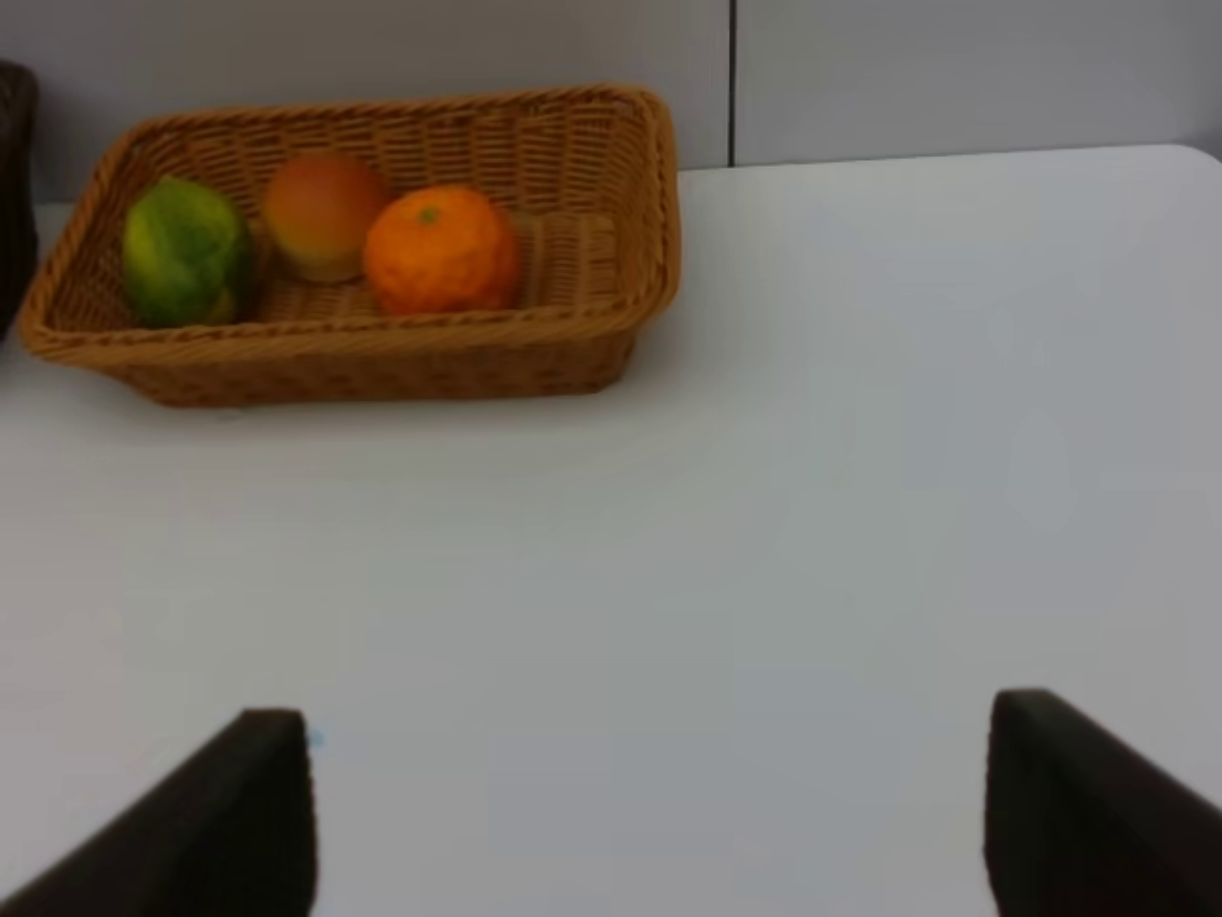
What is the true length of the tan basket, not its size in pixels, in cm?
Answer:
29.8
